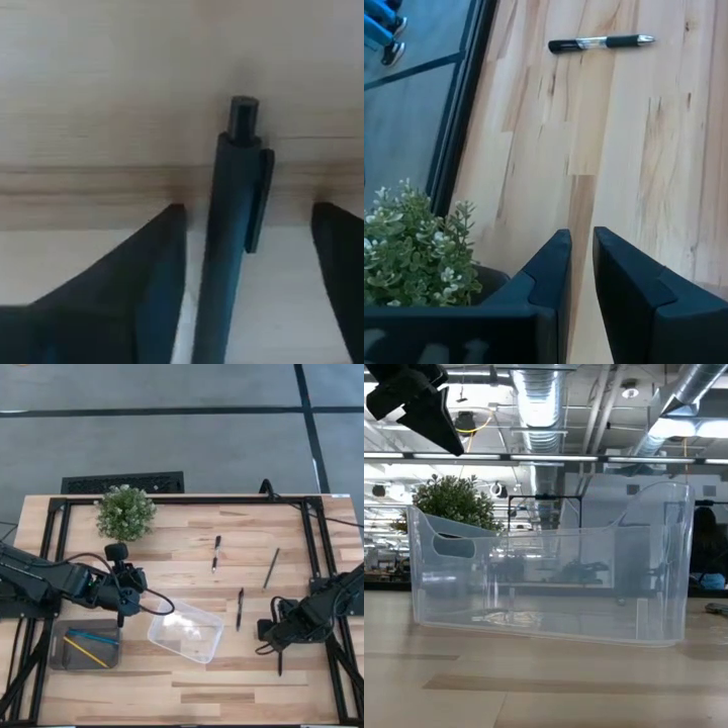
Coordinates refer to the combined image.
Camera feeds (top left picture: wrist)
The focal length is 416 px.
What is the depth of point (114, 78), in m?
0.087
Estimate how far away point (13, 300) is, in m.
0.112
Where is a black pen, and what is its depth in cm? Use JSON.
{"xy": [230, 234], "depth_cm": 9.5}
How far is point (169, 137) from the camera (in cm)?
9.2
